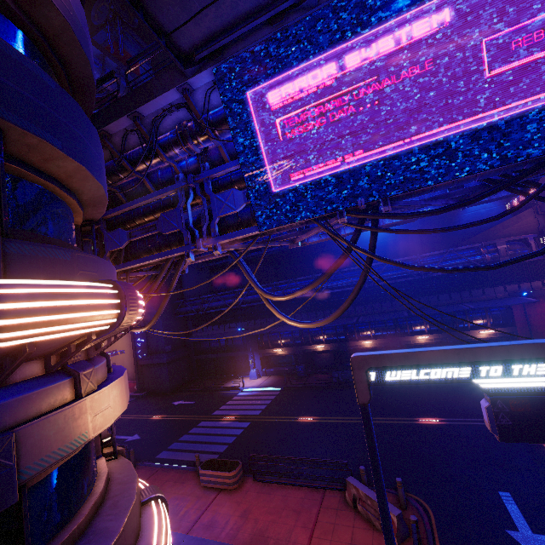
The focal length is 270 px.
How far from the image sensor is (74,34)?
5.61m

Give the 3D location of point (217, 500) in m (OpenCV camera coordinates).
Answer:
(-2.55, 10.58, 12.66)

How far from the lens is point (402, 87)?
5918mm

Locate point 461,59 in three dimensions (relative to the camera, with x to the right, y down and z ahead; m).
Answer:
(3.82, -4.30, 5.49)

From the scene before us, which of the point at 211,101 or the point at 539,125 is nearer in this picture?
the point at 539,125

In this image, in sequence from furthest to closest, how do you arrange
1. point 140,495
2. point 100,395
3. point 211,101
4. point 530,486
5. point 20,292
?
point 530,486, point 211,101, point 140,495, point 100,395, point 20,292

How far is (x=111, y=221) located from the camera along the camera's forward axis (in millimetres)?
10938

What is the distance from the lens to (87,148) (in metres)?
5.39

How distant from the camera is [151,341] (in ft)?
112

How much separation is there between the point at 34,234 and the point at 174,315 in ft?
109

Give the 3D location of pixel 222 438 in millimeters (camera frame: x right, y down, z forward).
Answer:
(-3479, 11567, 19031)

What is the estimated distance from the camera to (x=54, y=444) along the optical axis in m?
3.63

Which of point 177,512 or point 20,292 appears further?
point 177,512

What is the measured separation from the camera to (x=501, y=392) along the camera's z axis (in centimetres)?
487

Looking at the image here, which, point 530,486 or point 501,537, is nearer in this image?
point 501,537

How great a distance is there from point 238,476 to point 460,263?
23.6 metres

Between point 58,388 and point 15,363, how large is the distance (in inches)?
41.0

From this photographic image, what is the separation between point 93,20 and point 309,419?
2499 inches

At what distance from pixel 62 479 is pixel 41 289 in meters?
3.50

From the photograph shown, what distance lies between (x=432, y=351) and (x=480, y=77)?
5.55 metres

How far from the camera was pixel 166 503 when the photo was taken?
248 inches

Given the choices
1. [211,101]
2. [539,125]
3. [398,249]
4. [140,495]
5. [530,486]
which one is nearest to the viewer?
[539,125]

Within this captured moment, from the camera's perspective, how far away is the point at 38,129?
422 centimetres
